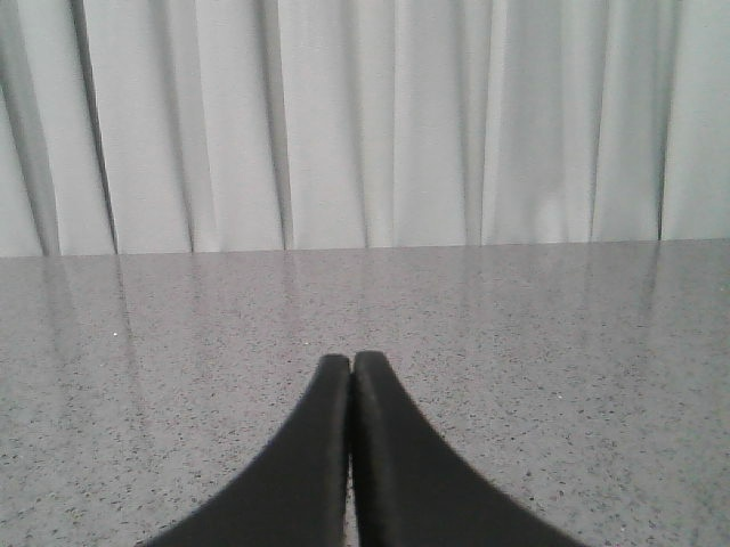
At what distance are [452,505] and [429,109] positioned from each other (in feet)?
2.300

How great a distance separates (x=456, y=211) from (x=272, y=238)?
26.0 centimetres

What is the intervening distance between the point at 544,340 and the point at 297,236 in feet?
1.316

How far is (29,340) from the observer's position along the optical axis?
0.536m

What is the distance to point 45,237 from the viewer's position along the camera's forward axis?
81.8cm

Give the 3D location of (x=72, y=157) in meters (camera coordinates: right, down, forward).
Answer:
(-0.375, -0.122, 0.763)

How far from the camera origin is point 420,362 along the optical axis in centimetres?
45.0

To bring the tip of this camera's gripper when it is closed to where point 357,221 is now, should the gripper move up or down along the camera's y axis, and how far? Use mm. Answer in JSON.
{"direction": "up", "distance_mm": 67}

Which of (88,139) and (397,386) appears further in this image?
(88,139)

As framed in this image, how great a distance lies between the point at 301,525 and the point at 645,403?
383mm

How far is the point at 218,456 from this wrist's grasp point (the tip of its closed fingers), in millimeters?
260

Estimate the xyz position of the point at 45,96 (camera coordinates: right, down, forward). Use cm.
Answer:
(-40.2, -20.0, 74.5)

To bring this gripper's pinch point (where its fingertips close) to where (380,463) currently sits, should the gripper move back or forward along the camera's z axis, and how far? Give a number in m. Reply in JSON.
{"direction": "back", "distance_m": 0.045}

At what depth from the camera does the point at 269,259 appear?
751 mm

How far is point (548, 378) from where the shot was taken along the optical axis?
16.39 inches

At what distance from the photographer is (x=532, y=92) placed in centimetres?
72.5

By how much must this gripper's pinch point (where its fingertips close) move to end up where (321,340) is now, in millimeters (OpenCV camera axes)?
(-27, 52, 380)

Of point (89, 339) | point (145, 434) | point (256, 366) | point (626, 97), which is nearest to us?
point (145, 434)

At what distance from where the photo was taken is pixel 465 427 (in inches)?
14.24

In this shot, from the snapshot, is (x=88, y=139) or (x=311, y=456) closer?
(x=311, y=456)

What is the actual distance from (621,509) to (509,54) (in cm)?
55.6

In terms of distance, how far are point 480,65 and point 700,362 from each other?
0.455 m

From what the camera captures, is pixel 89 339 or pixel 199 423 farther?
pixel 89 339

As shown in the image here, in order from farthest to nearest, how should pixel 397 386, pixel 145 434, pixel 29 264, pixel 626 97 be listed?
pixel 29 264
pixel 626 97
pixel 145 434
pixel 397 386

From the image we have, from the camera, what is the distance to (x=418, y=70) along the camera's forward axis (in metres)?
0.712

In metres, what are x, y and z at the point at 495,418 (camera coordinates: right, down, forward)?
(0.095, 0.112, 0.370)

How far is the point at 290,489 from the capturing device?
6.9 cm
